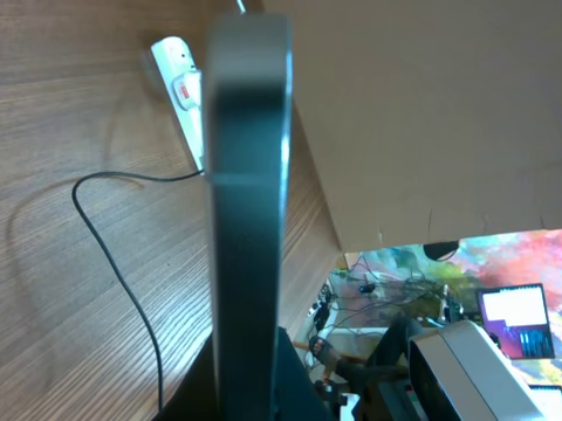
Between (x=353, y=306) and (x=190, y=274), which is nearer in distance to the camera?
(x=190, y=274)

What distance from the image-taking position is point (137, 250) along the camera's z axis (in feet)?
1.493

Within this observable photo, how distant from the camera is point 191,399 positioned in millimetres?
59

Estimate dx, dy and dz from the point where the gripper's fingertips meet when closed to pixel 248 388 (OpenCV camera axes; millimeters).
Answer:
(3, -4, -32)

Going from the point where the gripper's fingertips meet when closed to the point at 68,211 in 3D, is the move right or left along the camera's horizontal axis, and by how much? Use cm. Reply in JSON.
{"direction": "left", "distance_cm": 21.8}

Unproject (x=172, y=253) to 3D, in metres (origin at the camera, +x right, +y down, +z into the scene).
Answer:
(-0.148, 0.058, 0.505)

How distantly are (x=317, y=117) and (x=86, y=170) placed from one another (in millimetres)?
598

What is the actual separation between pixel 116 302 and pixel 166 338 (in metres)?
0.092

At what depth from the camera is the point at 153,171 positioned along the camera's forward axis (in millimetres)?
497

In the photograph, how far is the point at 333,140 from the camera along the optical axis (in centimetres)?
90.2

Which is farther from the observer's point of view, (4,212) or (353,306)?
(353,306)

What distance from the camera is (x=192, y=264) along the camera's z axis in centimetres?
53.5

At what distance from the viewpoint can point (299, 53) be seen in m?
0.854

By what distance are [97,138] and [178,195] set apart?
139 mm

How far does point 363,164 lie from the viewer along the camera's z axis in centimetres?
89.7

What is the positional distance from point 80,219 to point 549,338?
2600 mm

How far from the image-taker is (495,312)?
2235mm

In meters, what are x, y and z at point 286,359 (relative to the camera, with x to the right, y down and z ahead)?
(0.001, 0.029, 0.074)

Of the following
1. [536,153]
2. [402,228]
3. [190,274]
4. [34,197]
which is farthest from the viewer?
[402,228]

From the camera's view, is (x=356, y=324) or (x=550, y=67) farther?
(x=356, y=324)

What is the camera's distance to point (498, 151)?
77.6 centimetres

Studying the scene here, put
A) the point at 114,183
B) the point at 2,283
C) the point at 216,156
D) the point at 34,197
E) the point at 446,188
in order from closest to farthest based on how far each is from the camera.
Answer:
the point at 216,156, the point at 2,283, the point at 34,197, the point at 114,183, the point at 446,188

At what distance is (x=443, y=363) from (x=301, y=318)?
0.672 metres

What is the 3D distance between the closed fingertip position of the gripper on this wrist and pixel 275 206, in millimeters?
57

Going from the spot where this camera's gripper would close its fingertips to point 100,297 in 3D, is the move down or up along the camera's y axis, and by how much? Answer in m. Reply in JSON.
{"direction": "down", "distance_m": 0.062}

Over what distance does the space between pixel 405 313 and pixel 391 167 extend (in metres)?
1.656

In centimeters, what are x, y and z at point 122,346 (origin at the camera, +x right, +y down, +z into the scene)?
(-18.2, 15.6, 41.8)
